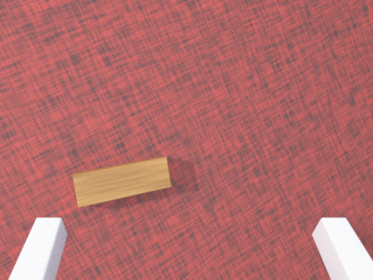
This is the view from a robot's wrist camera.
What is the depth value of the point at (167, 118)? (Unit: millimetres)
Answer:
234mm
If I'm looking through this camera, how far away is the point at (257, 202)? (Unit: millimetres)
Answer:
261mm
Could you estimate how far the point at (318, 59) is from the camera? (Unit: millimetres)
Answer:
284mm
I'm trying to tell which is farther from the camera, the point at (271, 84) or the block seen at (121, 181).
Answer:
The point at (271, 84)
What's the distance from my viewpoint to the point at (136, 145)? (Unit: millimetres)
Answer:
225mm
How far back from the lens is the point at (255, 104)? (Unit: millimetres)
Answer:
261mm
